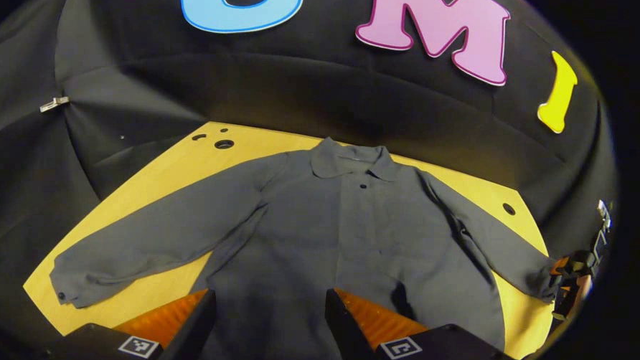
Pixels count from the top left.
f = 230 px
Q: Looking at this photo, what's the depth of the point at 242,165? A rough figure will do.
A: roughly 49 cm
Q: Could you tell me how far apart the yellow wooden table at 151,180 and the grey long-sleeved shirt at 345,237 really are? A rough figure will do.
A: roughly 44 cm
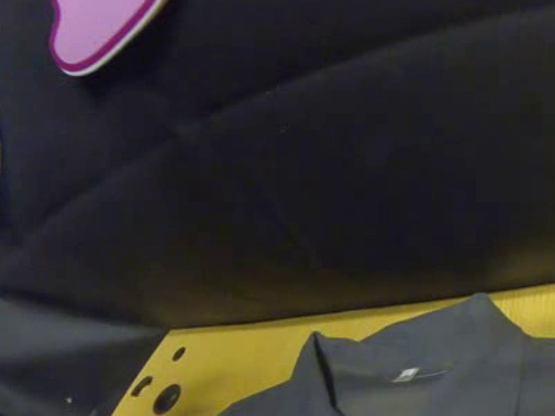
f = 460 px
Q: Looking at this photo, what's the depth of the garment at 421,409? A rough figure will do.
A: roughly 26 cm
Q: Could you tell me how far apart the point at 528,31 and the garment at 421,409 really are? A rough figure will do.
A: roughly 27 cm
